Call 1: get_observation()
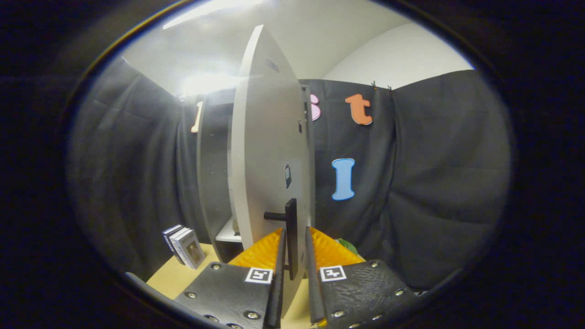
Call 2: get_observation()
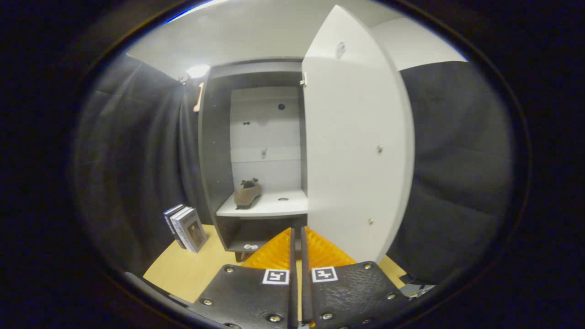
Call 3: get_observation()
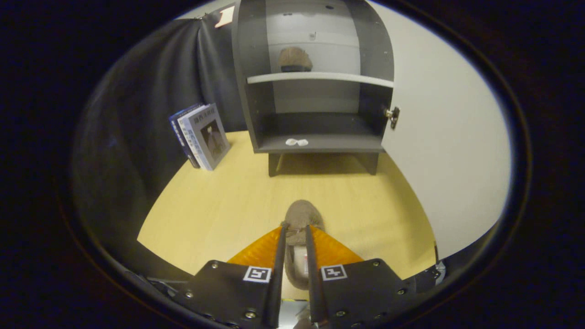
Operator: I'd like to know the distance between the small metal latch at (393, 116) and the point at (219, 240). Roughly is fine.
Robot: 54cm.
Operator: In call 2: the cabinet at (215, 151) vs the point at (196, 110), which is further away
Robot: The point at (196, 110).
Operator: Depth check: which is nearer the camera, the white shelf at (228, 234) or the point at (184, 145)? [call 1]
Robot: The white shelf at (228, 234).
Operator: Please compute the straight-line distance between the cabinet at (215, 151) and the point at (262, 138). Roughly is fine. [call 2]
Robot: 26cm.
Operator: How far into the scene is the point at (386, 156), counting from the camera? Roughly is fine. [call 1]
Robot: 94cm.
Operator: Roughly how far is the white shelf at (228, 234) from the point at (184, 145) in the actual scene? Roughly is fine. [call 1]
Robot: 85cm.
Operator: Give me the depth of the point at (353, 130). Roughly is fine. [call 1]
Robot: 91cm.
